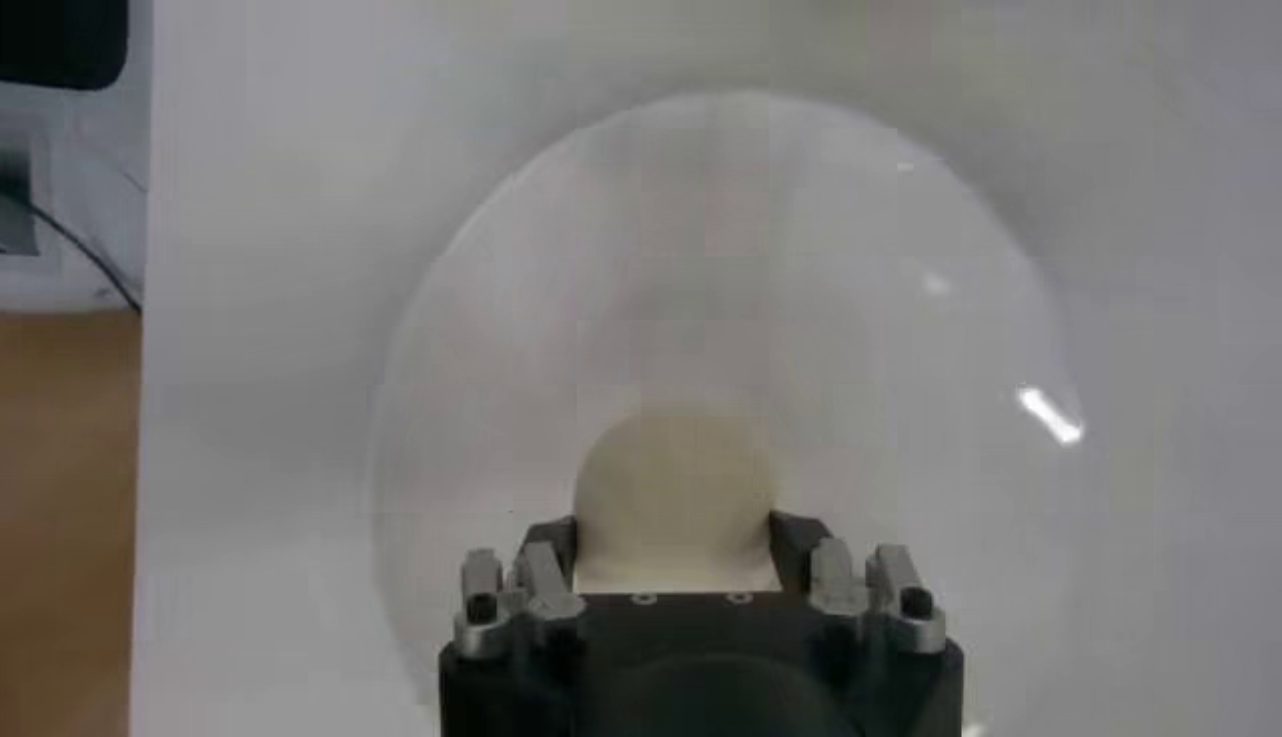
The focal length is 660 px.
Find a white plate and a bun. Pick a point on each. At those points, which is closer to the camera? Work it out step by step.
White plate: at (882, 301), depth ~ 29.6 cm
Bun: at (674, 495), depth ~ 23.2 cm
Comparison: 23.2 < 29.6
Closer to the camera: bun
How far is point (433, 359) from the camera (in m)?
0.243
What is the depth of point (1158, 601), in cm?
34.9
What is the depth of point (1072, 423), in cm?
30.4
